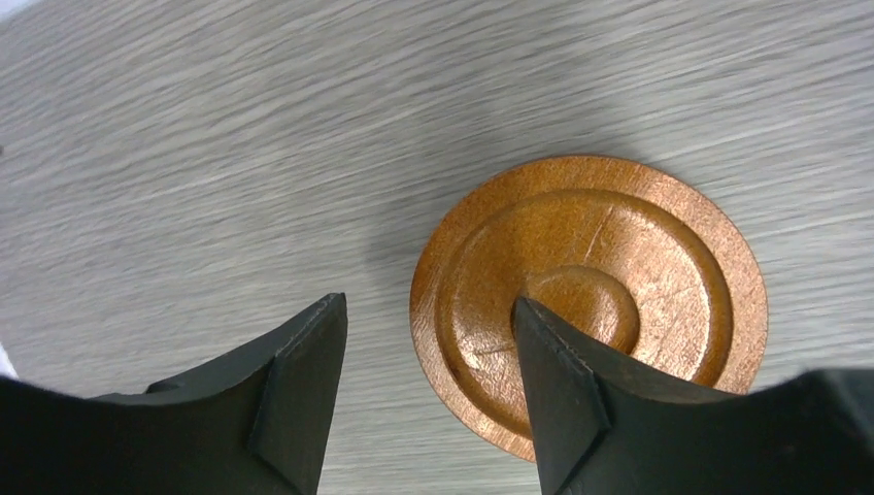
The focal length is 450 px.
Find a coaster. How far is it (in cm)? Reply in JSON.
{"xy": [583, 232], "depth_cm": 13.6}
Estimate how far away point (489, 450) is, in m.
0.174
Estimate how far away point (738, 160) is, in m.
0.125
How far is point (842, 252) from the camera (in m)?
0.125
